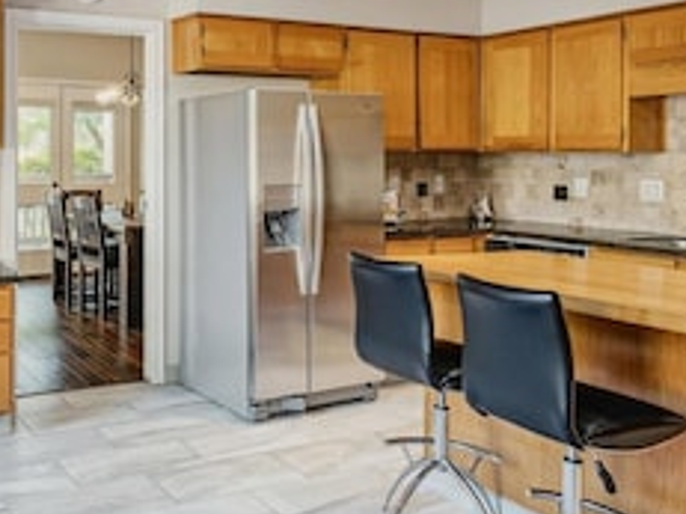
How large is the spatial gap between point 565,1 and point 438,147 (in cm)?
120

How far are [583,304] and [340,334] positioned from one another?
226 centimetres

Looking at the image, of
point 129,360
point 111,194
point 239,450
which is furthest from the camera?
point 111,194

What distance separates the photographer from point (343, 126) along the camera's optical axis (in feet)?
15.1

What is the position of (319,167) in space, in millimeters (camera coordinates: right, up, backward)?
(-158, 493, -4464)

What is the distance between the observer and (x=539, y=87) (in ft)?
18.4

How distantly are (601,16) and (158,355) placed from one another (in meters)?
3.35

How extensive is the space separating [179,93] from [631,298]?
3.07m

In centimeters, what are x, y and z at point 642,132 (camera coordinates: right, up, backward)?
(168, 77, -523)

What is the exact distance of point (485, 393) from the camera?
8.54 ft

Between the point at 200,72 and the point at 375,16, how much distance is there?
48.6 inches

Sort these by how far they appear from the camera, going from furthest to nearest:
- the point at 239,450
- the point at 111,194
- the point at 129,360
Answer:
the point at 111,194 → the point at 129,360 → the point at 239,450

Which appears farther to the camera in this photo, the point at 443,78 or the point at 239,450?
the point at 443,78

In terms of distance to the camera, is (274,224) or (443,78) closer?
(274,224)

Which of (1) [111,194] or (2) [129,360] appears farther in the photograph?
(1) [111,194]

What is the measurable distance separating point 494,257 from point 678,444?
109 centimetres

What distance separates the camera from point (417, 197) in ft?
20.1

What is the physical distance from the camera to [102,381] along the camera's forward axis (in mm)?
4868

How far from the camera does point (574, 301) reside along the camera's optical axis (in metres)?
2.61

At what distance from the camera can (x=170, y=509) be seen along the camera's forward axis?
3241 millimetres

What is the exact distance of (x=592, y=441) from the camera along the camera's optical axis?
242 cm

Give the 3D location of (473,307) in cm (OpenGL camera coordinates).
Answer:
(35, -13, -258)

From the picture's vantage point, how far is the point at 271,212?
4391 millimetres
